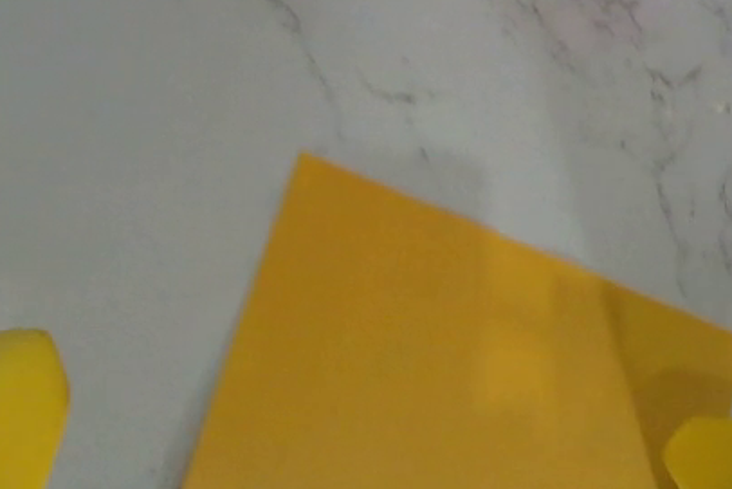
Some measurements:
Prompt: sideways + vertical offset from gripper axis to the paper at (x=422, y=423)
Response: 0.1 cm right / 9.0 cm down

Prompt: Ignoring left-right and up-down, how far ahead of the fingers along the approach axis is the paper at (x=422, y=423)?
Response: about 6.6 cm

